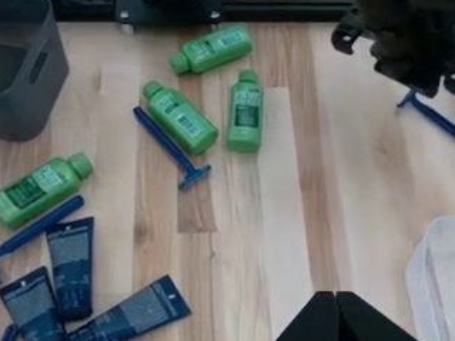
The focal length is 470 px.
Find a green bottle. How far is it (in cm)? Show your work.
Location: (52, 183)
Opposite edges: (33, 171), (52, 204)
Size in the image = √((52 - 33)² + (204 - 171)²) = 38 px
True size ≈ 3.8 cm
Distance from the camera = focal length · true size / size in the image = 470 · 3.8 / 38 = 47.0 cm
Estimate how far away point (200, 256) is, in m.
0.469
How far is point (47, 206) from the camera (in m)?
0.458
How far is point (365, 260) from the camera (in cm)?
48.7
